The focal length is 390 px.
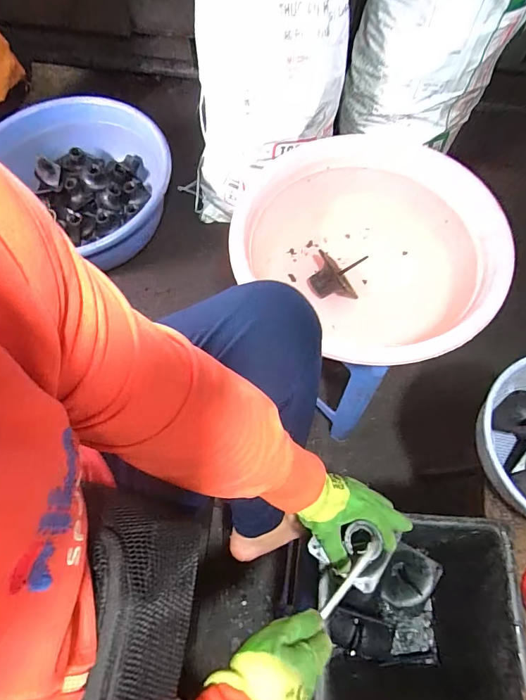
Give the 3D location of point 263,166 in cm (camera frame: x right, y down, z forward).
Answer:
(0.0, -52.8, 116.9)

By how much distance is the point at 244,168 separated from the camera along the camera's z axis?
3.882ft

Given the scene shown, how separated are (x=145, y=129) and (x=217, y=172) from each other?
290 mm

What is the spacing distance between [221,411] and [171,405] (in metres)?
0.054

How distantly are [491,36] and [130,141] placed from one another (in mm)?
1066

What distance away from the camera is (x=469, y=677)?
0.517 meters

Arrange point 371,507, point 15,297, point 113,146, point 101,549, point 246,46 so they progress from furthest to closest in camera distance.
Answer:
1. point 113,146
2. point 246,46
3. point 371,507
4. point 101,549
5. point 15,297

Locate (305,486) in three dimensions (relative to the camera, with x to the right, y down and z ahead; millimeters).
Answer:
(48, 158, 449)

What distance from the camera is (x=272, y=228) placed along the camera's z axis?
0.728 m

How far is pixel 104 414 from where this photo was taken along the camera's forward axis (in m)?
0.222

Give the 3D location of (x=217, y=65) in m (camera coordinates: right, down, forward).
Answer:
(-0.116, -0.706, 1.014)

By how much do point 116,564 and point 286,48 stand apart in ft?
3.657

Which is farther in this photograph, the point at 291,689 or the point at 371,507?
the point at 371,507

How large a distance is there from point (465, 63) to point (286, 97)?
47.6cm

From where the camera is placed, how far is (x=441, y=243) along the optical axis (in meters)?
0.726

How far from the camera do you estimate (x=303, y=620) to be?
0.381 meters

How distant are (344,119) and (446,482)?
3.654 ft

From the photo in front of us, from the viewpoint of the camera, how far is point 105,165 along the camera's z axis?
53.90 inches

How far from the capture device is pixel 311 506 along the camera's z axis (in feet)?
1.497

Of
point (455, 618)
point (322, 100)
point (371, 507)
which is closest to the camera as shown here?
point (371, 507)

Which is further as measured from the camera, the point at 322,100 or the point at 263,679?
the point at 322,100

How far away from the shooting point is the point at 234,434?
33.7 cm
